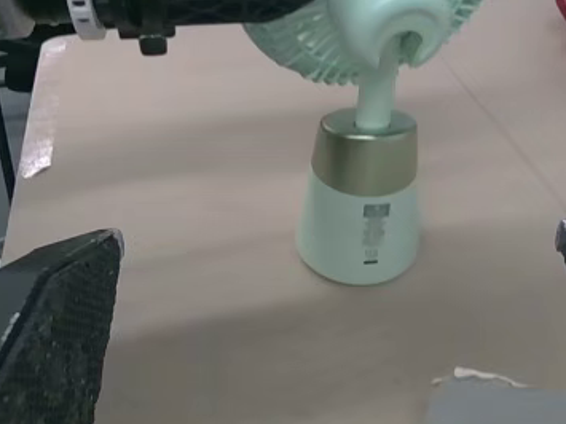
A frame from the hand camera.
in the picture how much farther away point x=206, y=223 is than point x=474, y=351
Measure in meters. 0.088
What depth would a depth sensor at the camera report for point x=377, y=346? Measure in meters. 0.355
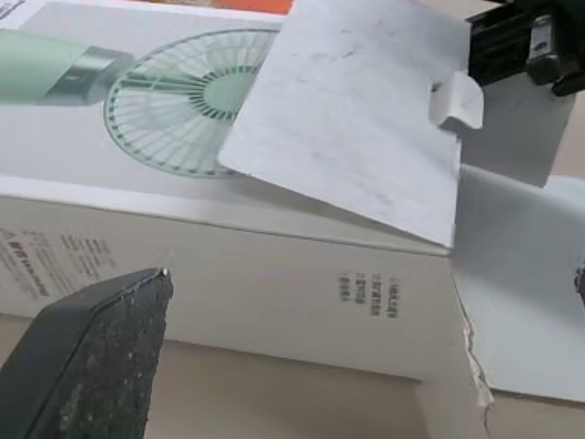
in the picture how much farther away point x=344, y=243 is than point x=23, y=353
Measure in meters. 0.130
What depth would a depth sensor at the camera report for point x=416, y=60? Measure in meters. 0.258
